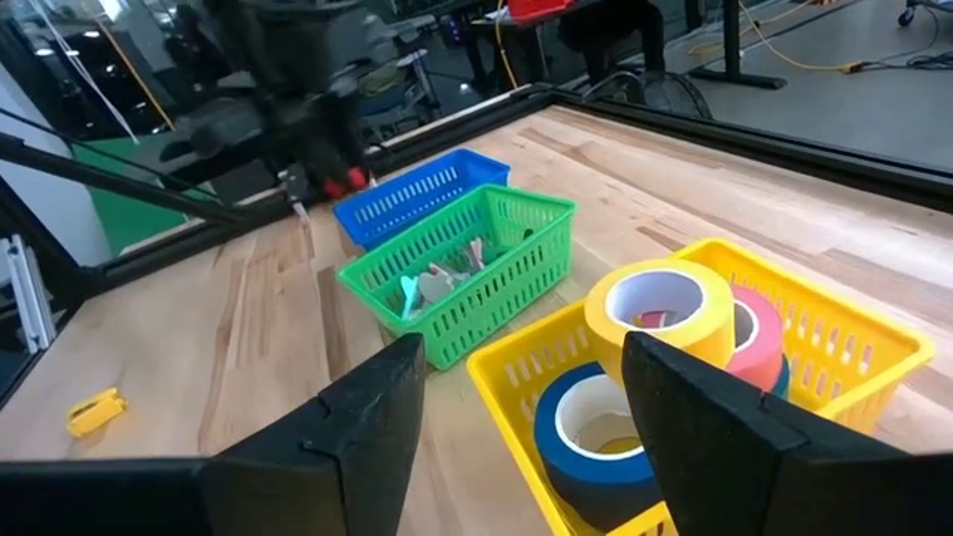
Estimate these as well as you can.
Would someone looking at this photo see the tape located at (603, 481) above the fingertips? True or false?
false

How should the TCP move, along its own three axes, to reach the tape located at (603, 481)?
right by 1.2 inches; down by 3.0 inches; forward by 1.5 inches

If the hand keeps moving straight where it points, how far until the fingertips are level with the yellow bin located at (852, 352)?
approx. 3.1 inches

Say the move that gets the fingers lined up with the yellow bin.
right by 5.6 inches; down by 1.8 inches

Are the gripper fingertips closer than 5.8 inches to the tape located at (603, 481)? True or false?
true

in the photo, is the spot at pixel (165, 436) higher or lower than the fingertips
lower

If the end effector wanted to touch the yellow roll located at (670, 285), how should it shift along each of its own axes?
right by 2.9 inches; down by 1.1 inches; forward by 4.2 inches

